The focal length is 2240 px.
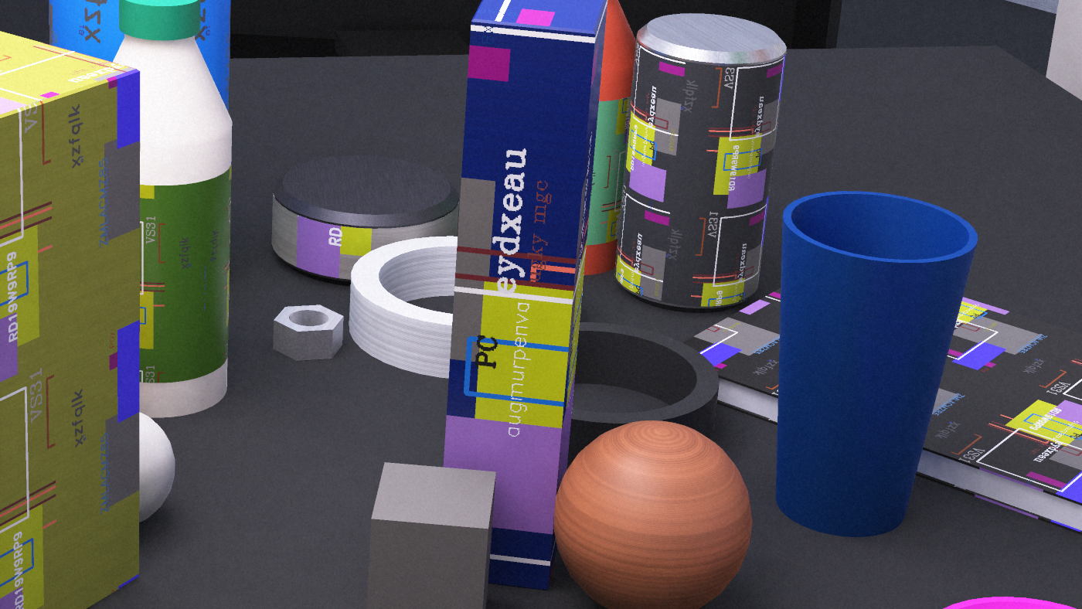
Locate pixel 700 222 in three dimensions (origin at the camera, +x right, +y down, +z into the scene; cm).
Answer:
(7.0, -3.6, 98.2)

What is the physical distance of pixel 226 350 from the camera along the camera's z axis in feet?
2.911

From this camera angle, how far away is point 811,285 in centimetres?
78.6

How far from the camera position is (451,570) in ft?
2.349

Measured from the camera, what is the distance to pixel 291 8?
7.774 ft

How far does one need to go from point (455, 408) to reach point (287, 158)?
43.0 centimetres

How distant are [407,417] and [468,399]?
5.68 inches

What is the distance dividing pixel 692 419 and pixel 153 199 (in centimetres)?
22.0

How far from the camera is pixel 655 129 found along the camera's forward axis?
97.5 cm

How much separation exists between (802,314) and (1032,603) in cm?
12.9

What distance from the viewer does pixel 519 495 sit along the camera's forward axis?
75.7 centimetres

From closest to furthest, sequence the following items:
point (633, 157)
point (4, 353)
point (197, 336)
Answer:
point (4, 353) → point (197, 336) → point (633, 157)

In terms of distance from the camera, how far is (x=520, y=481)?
0.755 meters

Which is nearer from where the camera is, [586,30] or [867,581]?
[586,30]

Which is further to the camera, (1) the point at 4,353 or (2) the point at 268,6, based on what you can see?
(2) the point at 268,6

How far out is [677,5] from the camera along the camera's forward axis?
238.9cm

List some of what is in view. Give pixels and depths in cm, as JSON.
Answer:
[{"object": "can", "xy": [355, 212], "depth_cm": 99.1}, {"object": "block", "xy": [430, 538], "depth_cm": 71.2}]

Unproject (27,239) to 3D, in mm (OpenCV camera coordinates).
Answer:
(-152, -19, 663)
